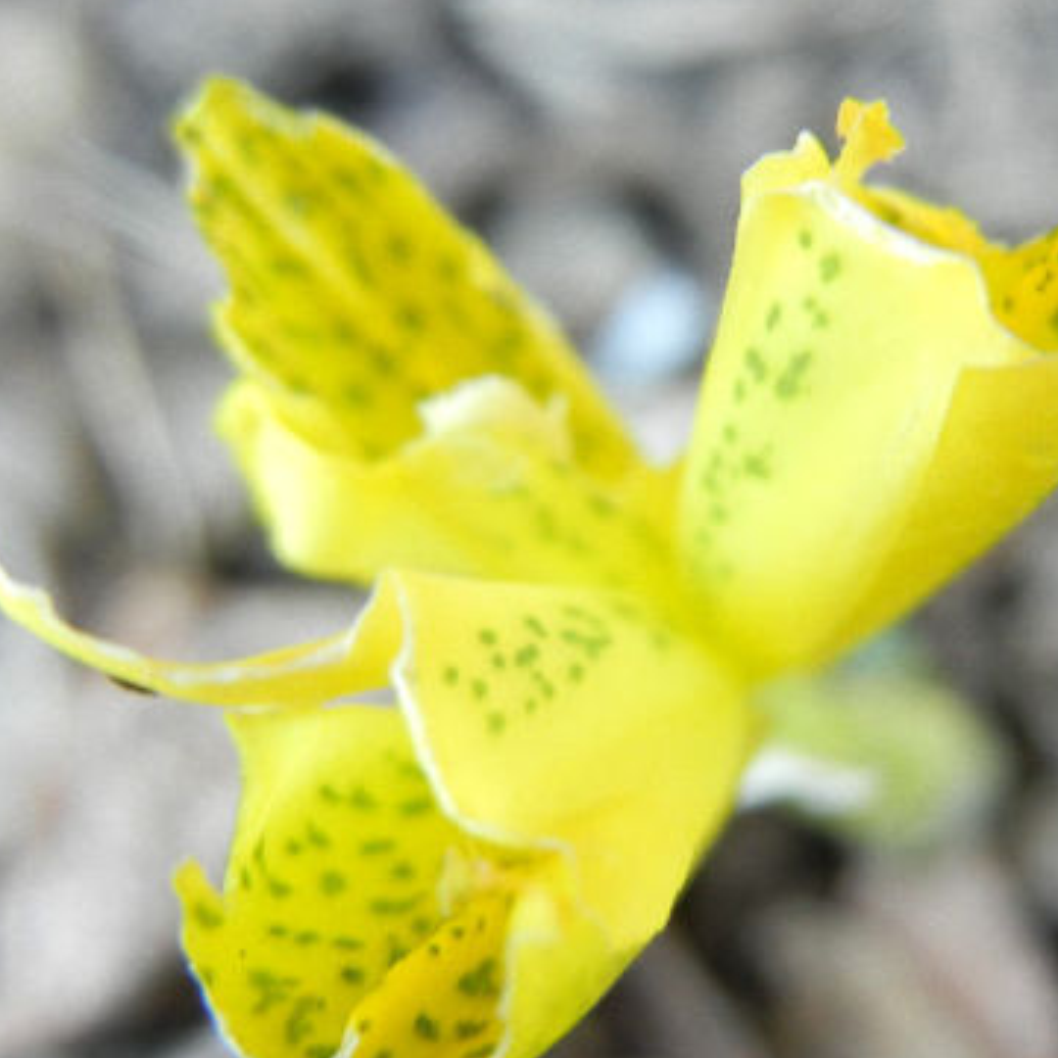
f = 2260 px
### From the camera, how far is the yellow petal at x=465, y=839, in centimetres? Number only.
6.2

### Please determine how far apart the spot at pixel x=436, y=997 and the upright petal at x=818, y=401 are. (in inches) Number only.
0.8

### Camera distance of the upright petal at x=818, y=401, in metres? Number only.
0.064

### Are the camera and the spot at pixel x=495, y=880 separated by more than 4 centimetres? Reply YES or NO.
YES

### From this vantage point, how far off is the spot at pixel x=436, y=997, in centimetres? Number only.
6.2

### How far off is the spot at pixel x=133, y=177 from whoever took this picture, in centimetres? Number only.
11.8

